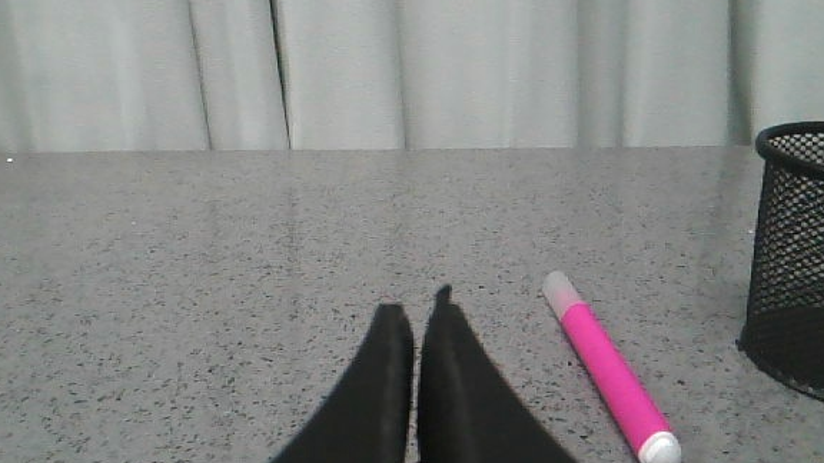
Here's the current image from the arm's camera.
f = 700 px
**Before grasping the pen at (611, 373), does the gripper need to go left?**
No

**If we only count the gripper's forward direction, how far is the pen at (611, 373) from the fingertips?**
13.7 centimetres

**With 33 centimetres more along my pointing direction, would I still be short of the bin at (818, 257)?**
No

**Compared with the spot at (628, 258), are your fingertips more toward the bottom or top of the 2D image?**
Bottom

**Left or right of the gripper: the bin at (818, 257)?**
Right

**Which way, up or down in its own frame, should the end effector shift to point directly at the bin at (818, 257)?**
Down

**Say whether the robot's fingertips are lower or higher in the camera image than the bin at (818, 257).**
Lower

